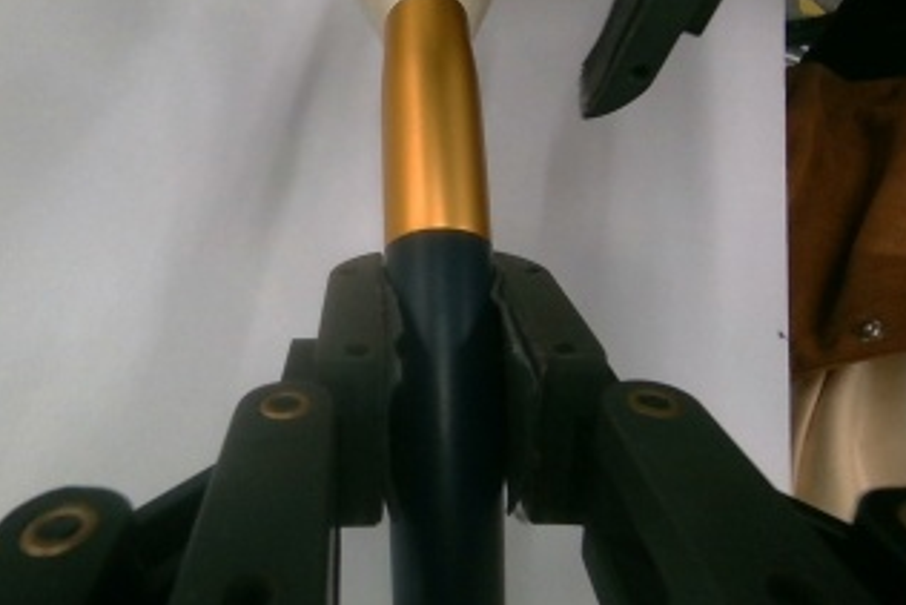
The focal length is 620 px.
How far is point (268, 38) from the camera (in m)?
0.187
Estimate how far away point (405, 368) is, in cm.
7.8
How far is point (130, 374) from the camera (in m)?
0.141
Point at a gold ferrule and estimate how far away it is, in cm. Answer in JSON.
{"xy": [437, 196], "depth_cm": 8.3}
